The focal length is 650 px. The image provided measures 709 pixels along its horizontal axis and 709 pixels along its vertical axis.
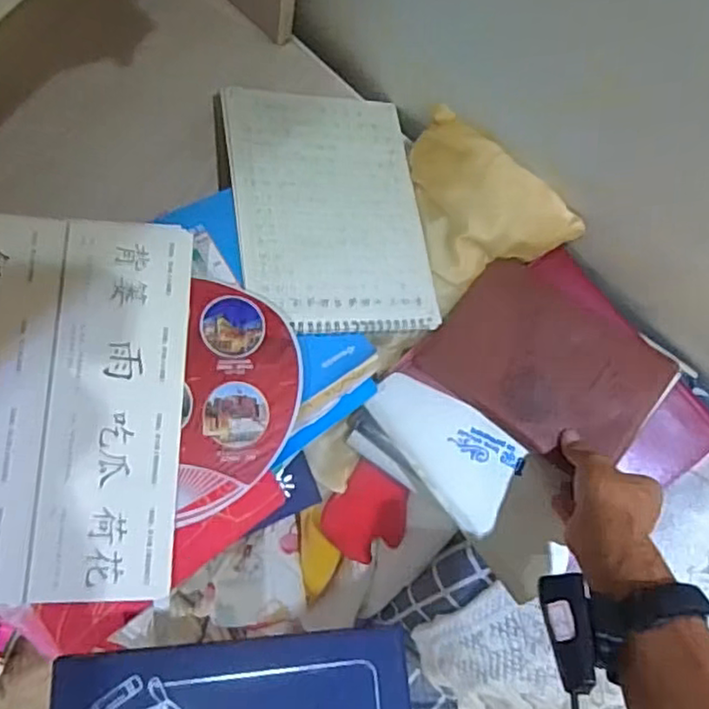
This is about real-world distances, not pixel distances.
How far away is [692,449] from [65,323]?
0.59m

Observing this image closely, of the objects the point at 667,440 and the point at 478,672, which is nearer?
the point at 667,440

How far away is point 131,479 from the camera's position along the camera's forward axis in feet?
1.69

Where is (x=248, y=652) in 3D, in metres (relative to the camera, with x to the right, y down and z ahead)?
(-0.071, 0.199, 0.435)

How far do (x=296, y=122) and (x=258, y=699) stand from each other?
1.716 feet

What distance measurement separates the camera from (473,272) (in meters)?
0.66

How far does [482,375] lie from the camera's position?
657 millimetres

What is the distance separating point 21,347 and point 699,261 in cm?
58.4

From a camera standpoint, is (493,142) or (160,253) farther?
(493,142)

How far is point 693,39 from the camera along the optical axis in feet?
1.50

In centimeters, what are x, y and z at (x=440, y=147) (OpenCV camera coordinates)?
(8.7, -20.9, 65.3)

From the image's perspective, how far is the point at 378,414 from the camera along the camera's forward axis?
684 mm

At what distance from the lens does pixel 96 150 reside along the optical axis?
0.66m

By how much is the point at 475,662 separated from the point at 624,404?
1.456 ft

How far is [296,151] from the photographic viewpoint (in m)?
0.65

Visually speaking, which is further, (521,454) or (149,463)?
(521,454)

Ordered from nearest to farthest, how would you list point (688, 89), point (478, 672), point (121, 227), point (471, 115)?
1. point (688, 89)
2. point (121, 227)
3. point (471, 115)
4. point (478, 672)

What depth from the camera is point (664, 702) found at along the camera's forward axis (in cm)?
37.6

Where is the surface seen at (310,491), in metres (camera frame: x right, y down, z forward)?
(-0.046, 0.142, 0.675)

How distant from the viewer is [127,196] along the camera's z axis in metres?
0.67

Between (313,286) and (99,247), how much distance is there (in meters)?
0.19

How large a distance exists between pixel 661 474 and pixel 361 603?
512 mm

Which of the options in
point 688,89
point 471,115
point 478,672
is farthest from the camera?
point 478,672
